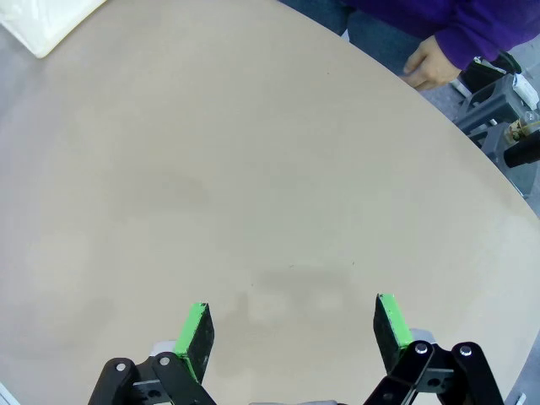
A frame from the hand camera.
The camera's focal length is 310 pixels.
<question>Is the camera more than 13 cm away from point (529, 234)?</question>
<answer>Yes.</answer>
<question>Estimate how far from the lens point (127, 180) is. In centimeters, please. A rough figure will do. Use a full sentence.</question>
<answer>Point (127, 180) lies at roughly 25 cm from the camera.</answer>
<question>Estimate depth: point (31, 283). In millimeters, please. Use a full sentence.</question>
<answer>From the lens, point (31, 283) is about 227 mm away.</answer>
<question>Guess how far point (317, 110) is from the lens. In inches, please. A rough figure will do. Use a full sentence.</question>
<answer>In this image, the depth of point (317, 110) is roughly 11 in.</answer>
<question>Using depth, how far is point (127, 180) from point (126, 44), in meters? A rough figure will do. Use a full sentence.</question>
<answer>The vector from point (127, 180) to point (126, 44) has a length of 0.16 m.</answer>
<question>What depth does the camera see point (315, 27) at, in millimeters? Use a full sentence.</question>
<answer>The camera is separated from point (315, 27) by 307 mm.</answer>
